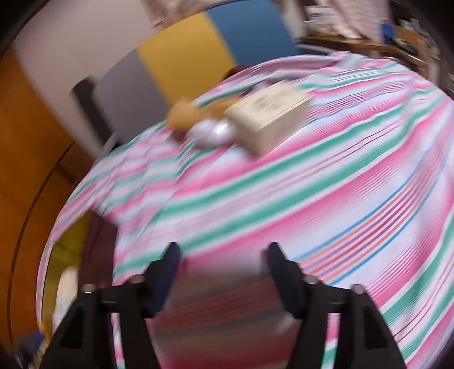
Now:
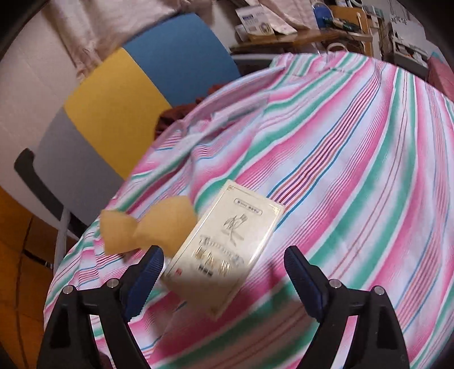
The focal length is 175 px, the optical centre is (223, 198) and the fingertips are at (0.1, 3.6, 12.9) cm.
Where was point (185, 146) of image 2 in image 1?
[250, 82]
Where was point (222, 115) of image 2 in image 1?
[281, 72]
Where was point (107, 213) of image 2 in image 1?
[180, 104]
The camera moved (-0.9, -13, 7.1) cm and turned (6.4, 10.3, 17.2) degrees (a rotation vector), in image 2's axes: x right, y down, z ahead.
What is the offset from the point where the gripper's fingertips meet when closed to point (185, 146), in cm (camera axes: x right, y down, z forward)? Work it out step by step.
Match in image 1: (250, 82)
Lens distortion: too large to triangulate
Depth by eye ≈ 26.2 cm
Right of the camera ≈ -5.9 cm
Down from the camera ≈ -8.1 cm
From the fingertips = (right, down, depth) − fingertips = (-5.9, -8.1, 26.2) − (0.1, 3.6, 12.9) = (-6.0, -11.7, 13.3) cm
Between the fingers? no
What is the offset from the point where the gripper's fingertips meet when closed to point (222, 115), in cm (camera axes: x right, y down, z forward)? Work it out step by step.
Match in image 1: (281, 72)
Lens distortion: too large to triangulate
Depth by eye ≈ 28.4 cm
Right of the camera ≈ -0.1 cm
Down from the camera ≈ -14.6 cm
From the fingertips = (right, down, depth) − fingertips = (-0.1, -14.6, 28.4) − (0.1, 3.6, 12.9) = (-0.2, -18.2, 15.5) cm
Between the fingers? no
